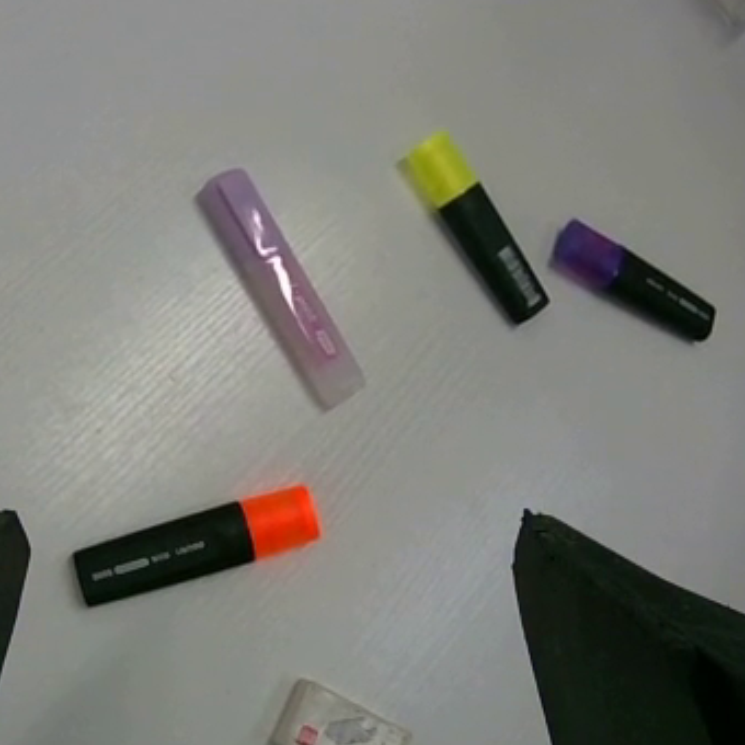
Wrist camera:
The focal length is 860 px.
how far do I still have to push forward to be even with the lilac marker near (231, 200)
Around 24.8cm forward.
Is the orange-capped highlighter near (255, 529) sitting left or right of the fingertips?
left
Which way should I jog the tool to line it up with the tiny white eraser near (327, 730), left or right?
I'm going with right.
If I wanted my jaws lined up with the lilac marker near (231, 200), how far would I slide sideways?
Something like 2.2cm left.
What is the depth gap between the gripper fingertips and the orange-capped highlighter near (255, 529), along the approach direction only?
Around 12.1cm to go.
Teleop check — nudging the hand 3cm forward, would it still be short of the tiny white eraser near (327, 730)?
yes
